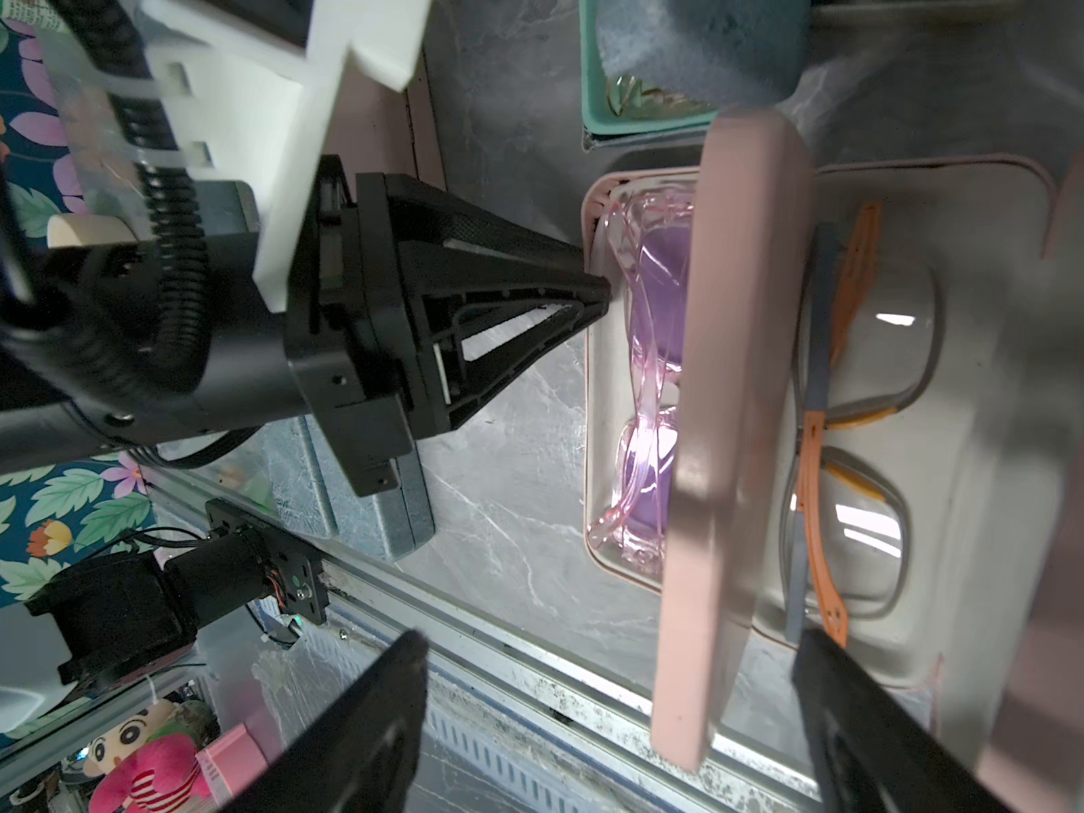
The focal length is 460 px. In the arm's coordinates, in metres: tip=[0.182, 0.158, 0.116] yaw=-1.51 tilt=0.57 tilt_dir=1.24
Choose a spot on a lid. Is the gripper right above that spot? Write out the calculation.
Lid: at (757, 167)
Going straight down, the gripper lands at: (647, 587)
Gap right in the image ~ 0.018 m
Gap up in the image ~ 0.091 m
Image right, in the arm's axes = (cos(yaw), sin(yaw)) = (cos(-1.51), sin(-1.51)) = (0.061, -0.998)
Image up, in the arm's axes = (-sin(yaw), cos(yaw)) = (0.998, 0.061)
Move = gap right * image right + gap up * image up = 0.018 * (0.061, -0.998) + 0.091 * (0.998, 0.061) = (0.092, -0.012) m
Target = tip + move = (0.182, 0.158) + (0.092, -0.012) = (0.274, 0.146) m
Length of the move = sqrt(0.092**2 + (-0.012)**2) = 0.093 m
Lined up (within 0.02 m)? 0.093 >= 0.02, so no
